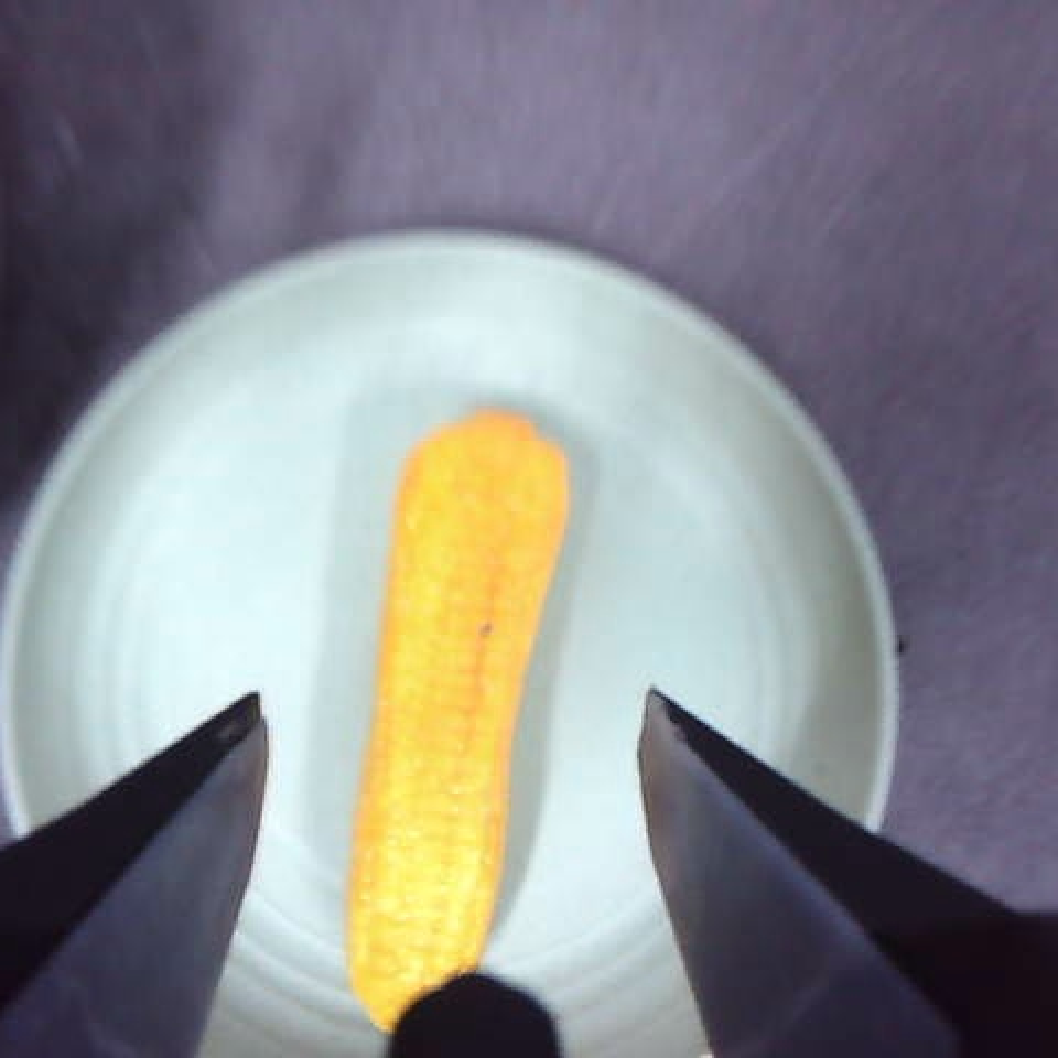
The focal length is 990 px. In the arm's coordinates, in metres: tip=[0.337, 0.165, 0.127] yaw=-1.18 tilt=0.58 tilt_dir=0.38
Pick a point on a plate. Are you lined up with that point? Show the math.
Plate: at (706, 510)
Going straight down, the gripper lands at: (450, 723)
Offset right in the picture ≈ 0.063 m
Offset up in the picture ≈ 0.054 m
Picture right, in the arm's axes = (cos(yaw), sin(yaw)) = (cos(-1.18), sin(-1.18)) = (0.381, -0.925)
Picture up, in the arm's axes = (-sin(yaw), cos(yaw)) = (0.925, 0.381)
Move = offset right × picture right + offset up × picture up = 0.063 × (0.381, -0.925) + 0.054 × (0.925, 0.381) = (0.074, -0.038) m
Target = tip + move = (0.337, 0.165) + (0.074, -0.038) = (0.411, 0.127) m
Length of the move = √(0.074² + (-0.038)²) = 0.083 m
Lined up (within 0.02 m)? 0.083 ≥ 0.02, so no
